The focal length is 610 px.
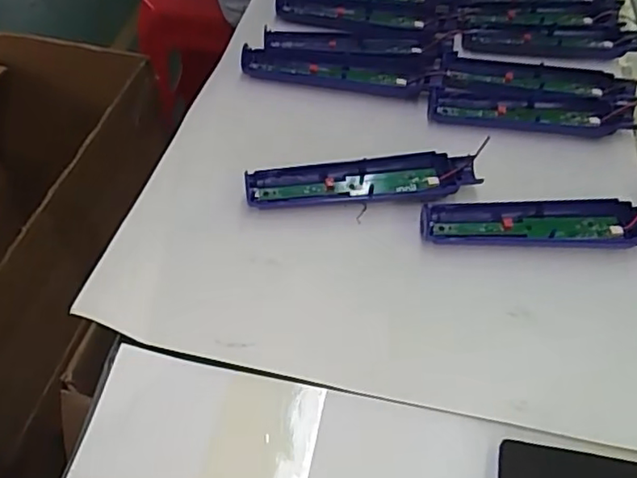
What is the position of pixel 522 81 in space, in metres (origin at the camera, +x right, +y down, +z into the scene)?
(0.185, -0.142, 0.549)

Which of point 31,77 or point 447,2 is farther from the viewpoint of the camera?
point 31,77

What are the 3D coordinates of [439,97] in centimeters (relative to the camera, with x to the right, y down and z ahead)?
(10.4, -12.2, 52.5)

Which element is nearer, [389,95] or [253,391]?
[253,391]

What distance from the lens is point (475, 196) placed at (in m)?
0.460

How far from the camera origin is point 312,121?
50.0 centimetres

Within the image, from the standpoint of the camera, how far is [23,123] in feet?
3.643

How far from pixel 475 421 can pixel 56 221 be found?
58.1 cm

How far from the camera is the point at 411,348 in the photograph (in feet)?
1.228

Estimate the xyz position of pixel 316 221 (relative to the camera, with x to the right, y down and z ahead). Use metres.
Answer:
(-0.001, -0.012, 0.435)

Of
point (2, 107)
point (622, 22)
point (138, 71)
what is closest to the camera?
point (622, 22)

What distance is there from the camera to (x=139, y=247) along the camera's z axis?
401mm

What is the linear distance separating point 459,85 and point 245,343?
1.015 feet

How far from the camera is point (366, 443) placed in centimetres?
34.5

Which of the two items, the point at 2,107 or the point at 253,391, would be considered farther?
the point at 2,107

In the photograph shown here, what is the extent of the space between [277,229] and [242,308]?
70 mm

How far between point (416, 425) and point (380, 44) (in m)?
0.357

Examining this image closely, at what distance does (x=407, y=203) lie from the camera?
1.466 ft

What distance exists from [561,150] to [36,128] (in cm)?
94.0

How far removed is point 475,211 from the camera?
0.441 meters

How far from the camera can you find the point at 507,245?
42.8 centimetres

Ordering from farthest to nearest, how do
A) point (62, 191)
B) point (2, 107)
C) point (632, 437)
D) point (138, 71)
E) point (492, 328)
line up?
point (2, 107), point (138, 71), point (62, 191), point (492, 328), point (632, 437)

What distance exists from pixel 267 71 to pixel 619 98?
30.8 centimetres
